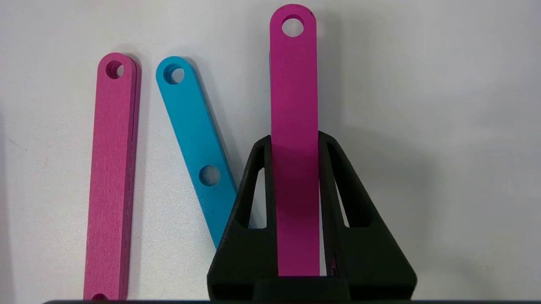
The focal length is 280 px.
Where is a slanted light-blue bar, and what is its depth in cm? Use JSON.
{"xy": [194, 144], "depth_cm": 12.9}
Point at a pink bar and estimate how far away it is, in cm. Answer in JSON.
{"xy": [110, 177], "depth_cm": 13.1}
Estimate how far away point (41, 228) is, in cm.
14.1
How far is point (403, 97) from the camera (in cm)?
12.9
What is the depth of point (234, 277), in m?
0.068
